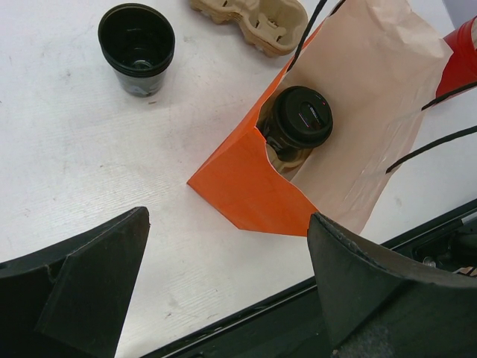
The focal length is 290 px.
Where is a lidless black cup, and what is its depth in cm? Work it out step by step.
Location: (136, 36)
Edge pixels: (110, 64), (171, 28)
Span in the image = √((171 − 110)² + (64 − 28)²) = 71 px
Actual span ≈ 8.9 cm
Depth = focal length × actual span / span in the image = 290 × 8.9 / 71 = 36.4 cm
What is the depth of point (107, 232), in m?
0.107
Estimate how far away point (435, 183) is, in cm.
57.9
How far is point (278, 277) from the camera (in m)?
0.464
